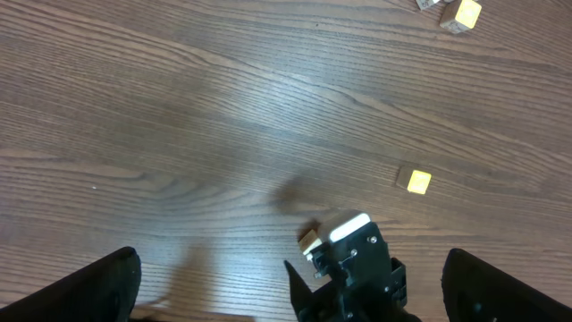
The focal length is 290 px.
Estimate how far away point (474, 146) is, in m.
0.44
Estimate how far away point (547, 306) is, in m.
0.06
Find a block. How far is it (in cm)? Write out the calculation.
Location: (414, 179)
Endpoints: (398, 175), (427, 185)
Span in pixels = √((427 − 398)² + (185 − 175)²) = 31 px
Physical span ≈ 4.1 cm
Distance from the camera = focal length × physical span / span in pixels = 290 × 4.1 / 31 = 38.4 cm
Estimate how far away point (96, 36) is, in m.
0.32
